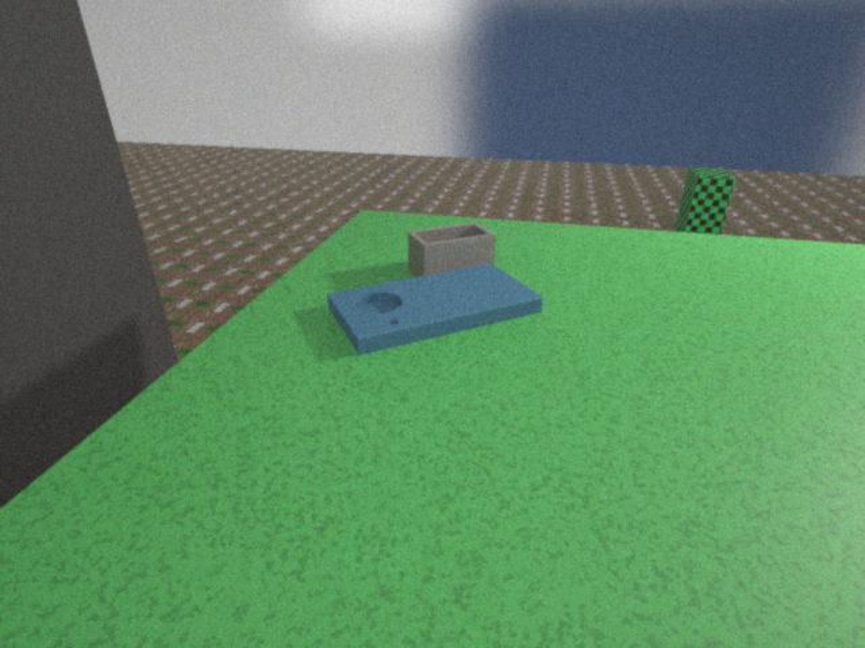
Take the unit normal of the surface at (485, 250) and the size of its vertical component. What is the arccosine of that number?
90 deg
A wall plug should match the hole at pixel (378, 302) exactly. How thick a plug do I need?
3.7 cm
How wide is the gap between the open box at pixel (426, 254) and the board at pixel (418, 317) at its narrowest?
0.6 cm
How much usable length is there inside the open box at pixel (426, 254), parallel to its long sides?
6.1 cm
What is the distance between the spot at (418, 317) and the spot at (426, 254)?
8.9 cm
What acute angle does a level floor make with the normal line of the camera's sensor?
29 deg
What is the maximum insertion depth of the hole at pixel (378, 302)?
0.9 cm
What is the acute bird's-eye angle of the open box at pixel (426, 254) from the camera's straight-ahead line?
67 deg
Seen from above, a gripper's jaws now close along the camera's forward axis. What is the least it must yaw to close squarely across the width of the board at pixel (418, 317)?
25 deg
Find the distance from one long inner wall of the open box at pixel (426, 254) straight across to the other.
3.0 cm
